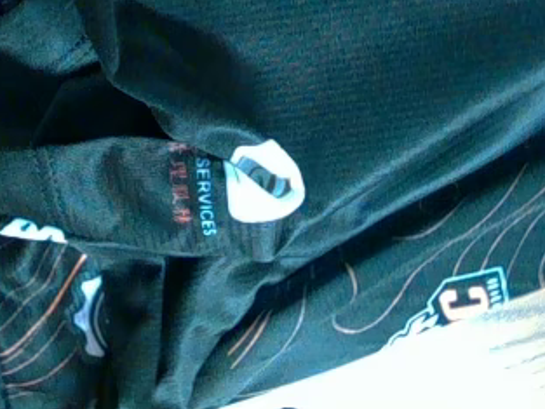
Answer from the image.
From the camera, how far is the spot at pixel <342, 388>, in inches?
Close to 9.8 in.
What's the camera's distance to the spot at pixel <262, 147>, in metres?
Estimated at 0.142 m.
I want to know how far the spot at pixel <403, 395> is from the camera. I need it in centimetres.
I'd say 26.0 cm.
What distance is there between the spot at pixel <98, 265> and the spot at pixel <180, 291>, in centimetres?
Best guess: 3.1 cm.
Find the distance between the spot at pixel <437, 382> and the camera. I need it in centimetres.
Close to 26.1 cm.
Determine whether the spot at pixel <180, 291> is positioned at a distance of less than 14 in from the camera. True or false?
True
